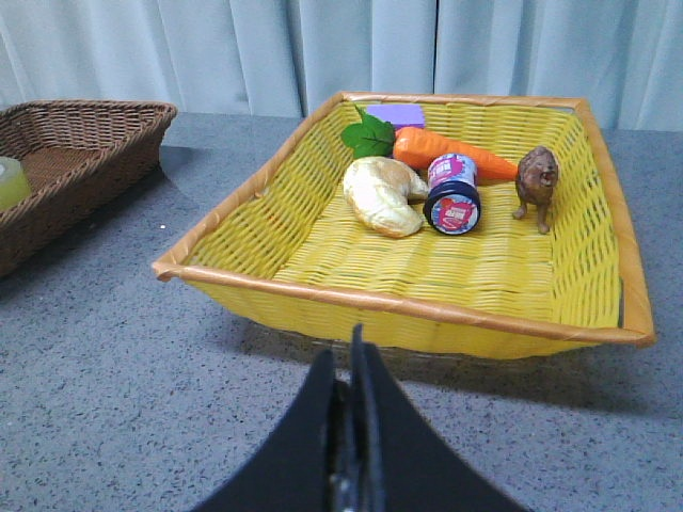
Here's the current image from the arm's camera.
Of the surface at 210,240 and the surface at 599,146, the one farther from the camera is the surface at 599,146.
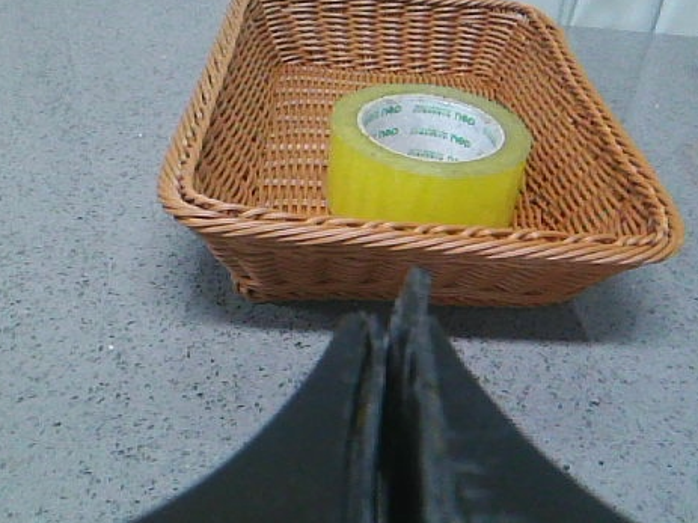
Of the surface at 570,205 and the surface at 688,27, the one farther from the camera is the surface at 688,27.
